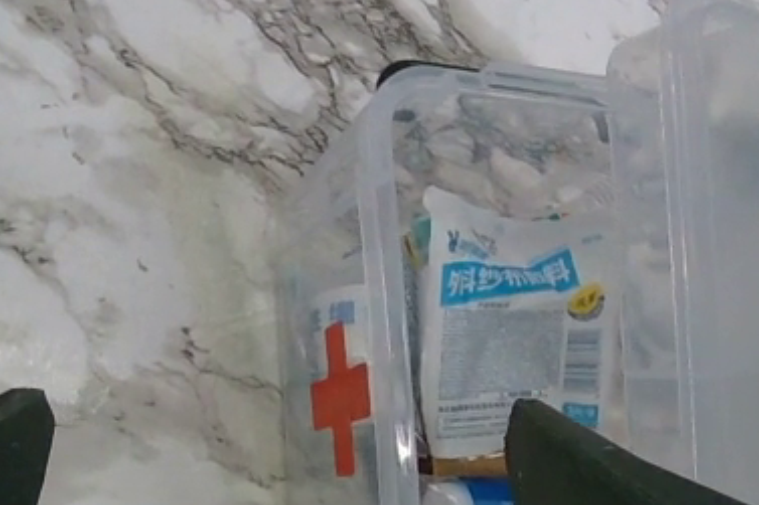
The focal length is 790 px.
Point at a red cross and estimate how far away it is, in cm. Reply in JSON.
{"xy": [341, 399], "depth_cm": 29.6}
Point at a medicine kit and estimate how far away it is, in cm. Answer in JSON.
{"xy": [421, 264], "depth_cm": 31.5}
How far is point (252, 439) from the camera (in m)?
0.345
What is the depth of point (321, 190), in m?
0.314
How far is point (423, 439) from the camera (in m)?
0.316
